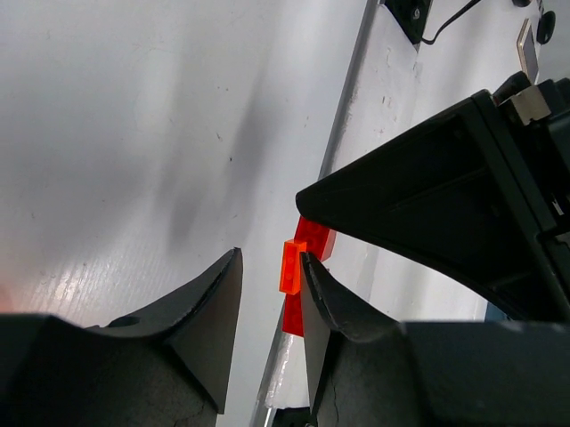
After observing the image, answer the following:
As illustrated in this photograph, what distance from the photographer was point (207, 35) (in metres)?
0.229

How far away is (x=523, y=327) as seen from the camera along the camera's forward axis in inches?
1.32

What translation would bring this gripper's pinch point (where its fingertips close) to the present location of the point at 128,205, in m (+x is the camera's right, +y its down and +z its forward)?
(-0.086, -0.024, 0.057)

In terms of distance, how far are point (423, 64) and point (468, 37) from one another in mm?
151

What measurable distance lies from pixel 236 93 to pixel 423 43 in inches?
12.55

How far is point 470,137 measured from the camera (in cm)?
11.4

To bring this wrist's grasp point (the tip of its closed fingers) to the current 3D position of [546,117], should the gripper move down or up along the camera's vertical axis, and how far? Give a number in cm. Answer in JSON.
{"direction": "up", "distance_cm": 4.4}

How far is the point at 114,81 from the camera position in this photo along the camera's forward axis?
7.60 inches

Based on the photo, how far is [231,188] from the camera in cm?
25.5

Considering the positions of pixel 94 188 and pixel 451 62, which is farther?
pixel 451 62

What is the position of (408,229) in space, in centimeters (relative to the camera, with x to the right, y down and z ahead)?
(4.9, 0.5, 13.6)

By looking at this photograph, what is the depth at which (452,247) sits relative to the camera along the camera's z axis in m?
0.129

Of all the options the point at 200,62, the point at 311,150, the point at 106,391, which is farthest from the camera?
the point at 311,150

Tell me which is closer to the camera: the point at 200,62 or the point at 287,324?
the point at 287,324

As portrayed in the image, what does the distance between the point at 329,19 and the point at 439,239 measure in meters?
0.256

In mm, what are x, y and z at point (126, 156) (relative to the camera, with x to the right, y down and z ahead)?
(-92, -35, 202)

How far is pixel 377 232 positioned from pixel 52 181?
0.163m

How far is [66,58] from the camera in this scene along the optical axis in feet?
0.578

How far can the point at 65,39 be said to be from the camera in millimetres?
175

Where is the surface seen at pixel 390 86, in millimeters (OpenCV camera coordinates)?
(116, -141, 378)

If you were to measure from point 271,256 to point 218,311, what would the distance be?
0.603 ft

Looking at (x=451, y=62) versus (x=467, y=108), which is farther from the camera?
(x=451, y=62)

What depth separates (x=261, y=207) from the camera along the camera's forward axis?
0.909ft

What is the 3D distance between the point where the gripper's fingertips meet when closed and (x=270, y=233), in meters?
0.137

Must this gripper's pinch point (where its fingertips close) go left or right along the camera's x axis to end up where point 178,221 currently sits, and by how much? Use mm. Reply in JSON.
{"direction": "left", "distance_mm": 63}

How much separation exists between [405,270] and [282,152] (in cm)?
27.9

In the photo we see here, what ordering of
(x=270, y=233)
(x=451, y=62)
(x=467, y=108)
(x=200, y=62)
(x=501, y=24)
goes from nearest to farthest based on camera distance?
(x=467, y=108), (x=200, y=62), (x=270, y=233), (x=451, y=62), (x=501, y=24)
